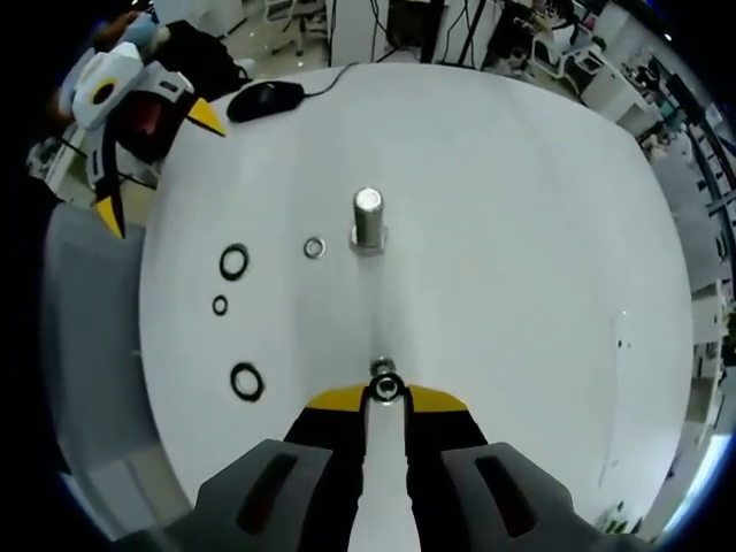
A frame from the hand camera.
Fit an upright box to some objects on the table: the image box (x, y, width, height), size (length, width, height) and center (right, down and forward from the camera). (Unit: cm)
1. silver metal bolt: [351, 187, 37, 69]; [2.8, 2.1, 6.7]; [0.0, -3.6, 17.4] cm

